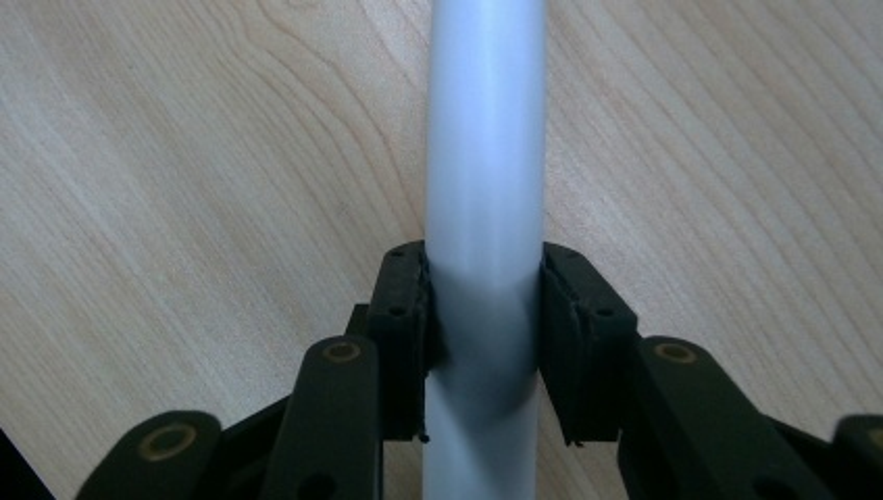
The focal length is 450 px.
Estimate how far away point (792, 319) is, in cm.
10.9
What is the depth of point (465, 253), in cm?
8.3
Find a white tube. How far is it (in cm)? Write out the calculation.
Location: (488, 32)
Edges: (428, 249), (541, 250)
Apparent size = sqrt((541 - 428)^2 + (250 - 249)^2) = 113 px
True size: about 2.1 cm
Depth = focal length * true size / apparent size = 450 * 2.1 / 113 = 8.4 cm
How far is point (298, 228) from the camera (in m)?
0.11
